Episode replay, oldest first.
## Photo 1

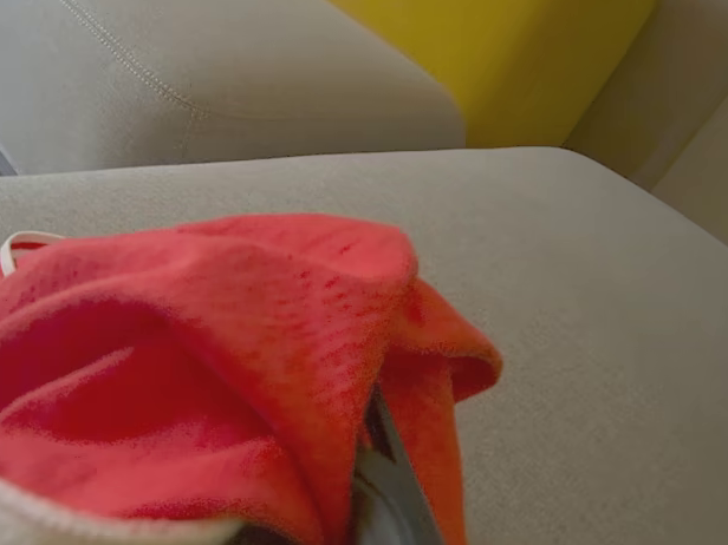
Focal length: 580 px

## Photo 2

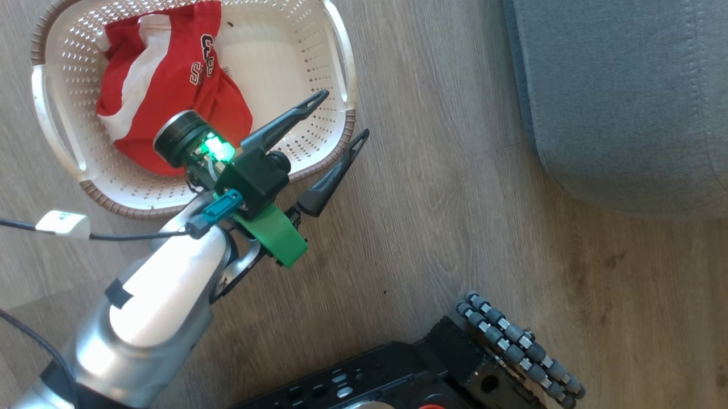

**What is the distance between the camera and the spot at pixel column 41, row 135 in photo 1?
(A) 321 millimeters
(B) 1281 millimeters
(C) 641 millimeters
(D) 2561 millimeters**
C

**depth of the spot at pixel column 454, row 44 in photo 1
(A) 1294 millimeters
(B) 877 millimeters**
B

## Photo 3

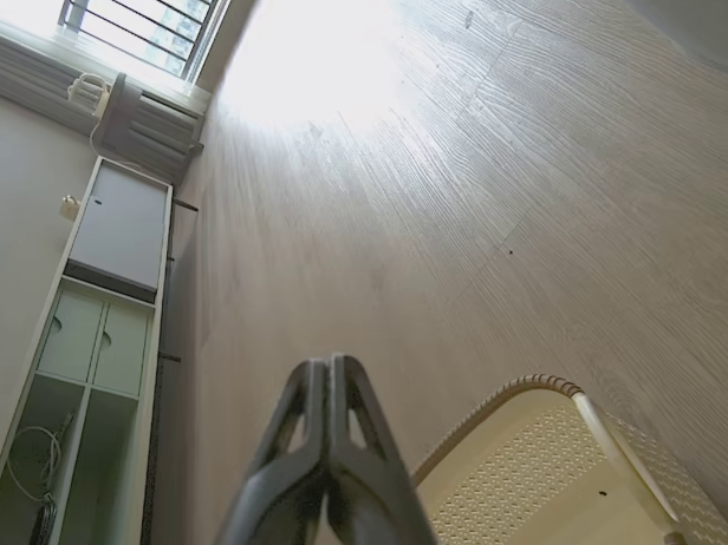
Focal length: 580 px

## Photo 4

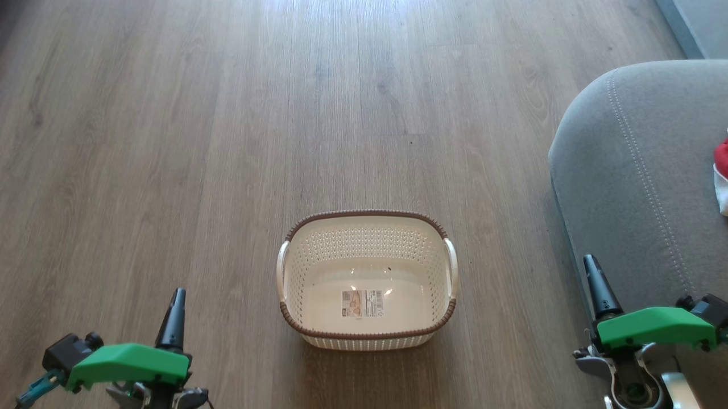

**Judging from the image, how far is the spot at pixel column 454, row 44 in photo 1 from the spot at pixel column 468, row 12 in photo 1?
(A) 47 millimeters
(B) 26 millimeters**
A

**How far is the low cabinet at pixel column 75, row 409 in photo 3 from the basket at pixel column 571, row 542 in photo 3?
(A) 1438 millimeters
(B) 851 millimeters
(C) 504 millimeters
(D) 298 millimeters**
A

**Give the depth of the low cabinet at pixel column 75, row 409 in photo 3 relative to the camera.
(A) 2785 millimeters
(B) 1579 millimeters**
B

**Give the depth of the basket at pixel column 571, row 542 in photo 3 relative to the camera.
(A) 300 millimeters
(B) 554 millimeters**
B

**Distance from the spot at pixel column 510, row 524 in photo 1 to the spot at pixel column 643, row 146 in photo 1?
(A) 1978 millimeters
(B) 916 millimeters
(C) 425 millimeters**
B

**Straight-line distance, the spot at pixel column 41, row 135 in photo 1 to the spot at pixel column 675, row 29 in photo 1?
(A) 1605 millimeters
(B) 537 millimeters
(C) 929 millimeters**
C

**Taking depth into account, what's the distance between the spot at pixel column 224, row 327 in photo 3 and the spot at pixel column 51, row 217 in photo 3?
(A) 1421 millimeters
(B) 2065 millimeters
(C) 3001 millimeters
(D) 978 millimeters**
A

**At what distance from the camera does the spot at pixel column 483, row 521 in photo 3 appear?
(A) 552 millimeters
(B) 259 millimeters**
A

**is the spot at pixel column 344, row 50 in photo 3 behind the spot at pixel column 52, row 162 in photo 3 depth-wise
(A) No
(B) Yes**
A

